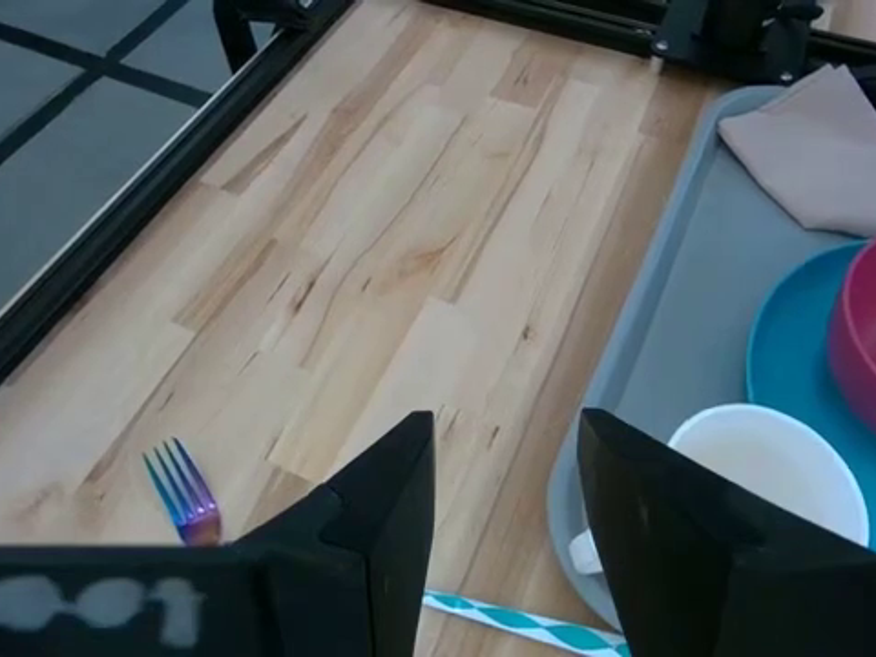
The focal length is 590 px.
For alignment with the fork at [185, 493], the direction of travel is left.
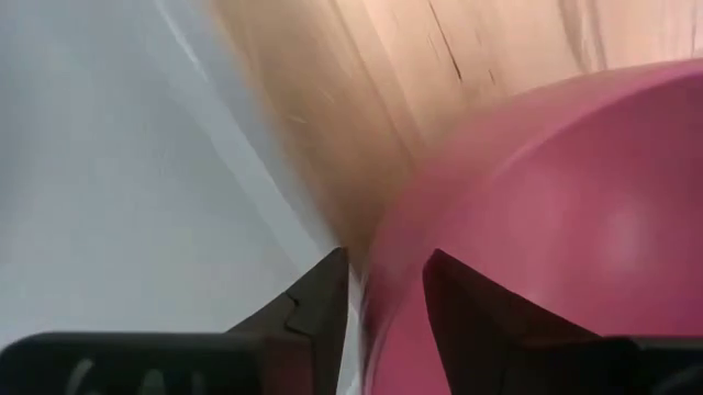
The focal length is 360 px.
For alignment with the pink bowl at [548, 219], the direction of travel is right.
